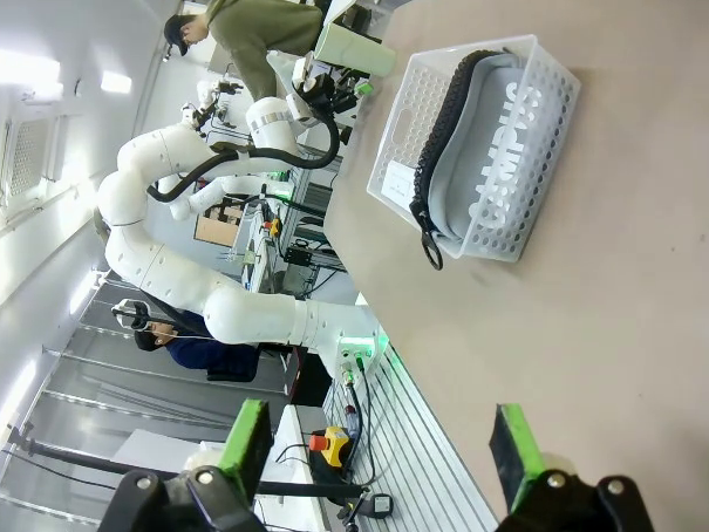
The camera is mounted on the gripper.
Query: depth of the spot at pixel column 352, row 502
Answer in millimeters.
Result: 841 millimeters
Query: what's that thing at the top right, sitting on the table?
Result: it's a white plastic basket with a grey and black fabric item in it.
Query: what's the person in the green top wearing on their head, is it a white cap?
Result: no, the cap is dark
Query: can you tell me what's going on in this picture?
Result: it's a sideways view of a robotics workspace with white robot arms, a couple of people in the background, and a table holding a plastic container with a soft item inside.
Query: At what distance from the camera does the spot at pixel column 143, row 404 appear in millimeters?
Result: 3297 millimeters
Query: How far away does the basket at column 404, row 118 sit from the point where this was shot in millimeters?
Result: 613 millimeters
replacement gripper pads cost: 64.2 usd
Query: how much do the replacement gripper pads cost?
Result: 64.2 usd
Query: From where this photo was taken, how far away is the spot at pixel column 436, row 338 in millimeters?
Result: 593 millimeters
